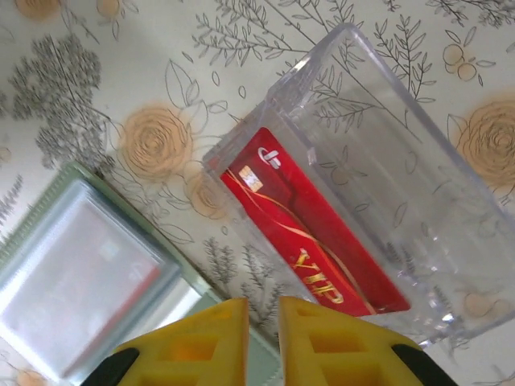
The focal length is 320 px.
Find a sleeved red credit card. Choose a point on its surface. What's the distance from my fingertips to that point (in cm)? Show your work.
Where the fingertips would meet: at (263, 312), depth ≈ 9.3 cm
Sleeved red credit card: at (279, 199), depth ≈ 12.4 cm
Ahead = object depth - fingertip depth = 12.4 - 9.3 = 3.1 cm
Right of the fingertips ≈ 0.7 cm
Down from the fingertips ≈ -3.3 cm
Distance = √(ahead² + right² + down²) = √(3.1² + 0.7² + (-3.3)²) = 4.6 cm
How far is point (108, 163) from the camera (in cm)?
17.2
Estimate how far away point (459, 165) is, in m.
0.15
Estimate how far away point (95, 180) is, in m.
0.17
